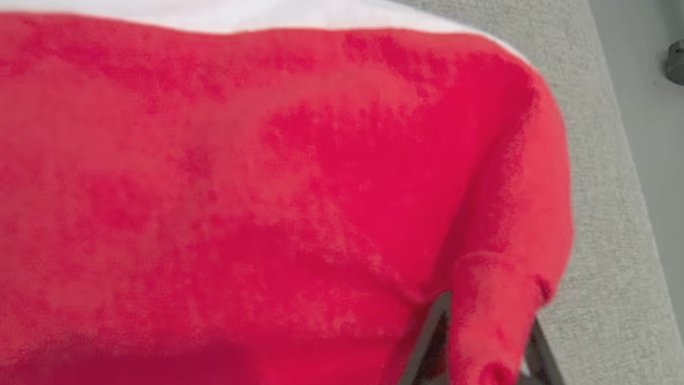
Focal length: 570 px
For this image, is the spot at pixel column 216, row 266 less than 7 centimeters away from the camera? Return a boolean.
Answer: false
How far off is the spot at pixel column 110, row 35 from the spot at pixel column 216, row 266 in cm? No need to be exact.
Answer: 6 centimeters
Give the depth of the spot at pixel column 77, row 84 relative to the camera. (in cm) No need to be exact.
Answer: 13 centimeters
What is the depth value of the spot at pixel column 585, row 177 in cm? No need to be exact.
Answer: 18 centimeters
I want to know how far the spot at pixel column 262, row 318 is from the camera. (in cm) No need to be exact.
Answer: 12 centimeters
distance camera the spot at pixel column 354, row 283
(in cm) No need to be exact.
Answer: 13 centimeters
